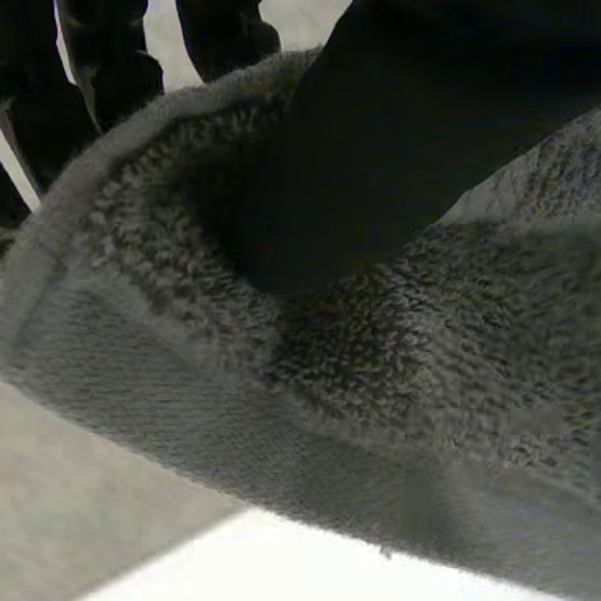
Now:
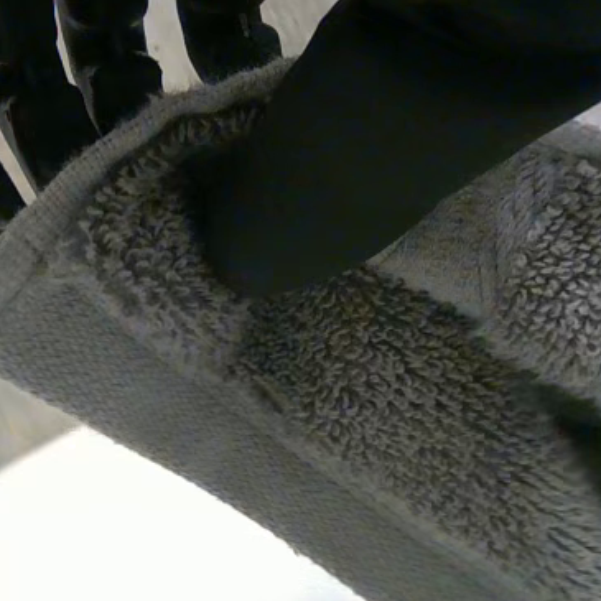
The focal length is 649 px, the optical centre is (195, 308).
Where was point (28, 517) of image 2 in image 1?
out of view
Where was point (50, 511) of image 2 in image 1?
out of view
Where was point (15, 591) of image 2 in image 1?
out of view
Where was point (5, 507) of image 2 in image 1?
out of view
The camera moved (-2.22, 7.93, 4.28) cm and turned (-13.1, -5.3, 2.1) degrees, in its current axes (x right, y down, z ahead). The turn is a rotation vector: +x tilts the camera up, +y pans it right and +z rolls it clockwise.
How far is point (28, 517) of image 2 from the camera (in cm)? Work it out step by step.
Same point in image 1: out of view, so can't triangulate
Depth ≈ 60.6 cm
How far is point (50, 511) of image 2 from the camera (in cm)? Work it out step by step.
Same point in image 1: out of view, so can't triangulate
Depth ≈ 60.0 cm
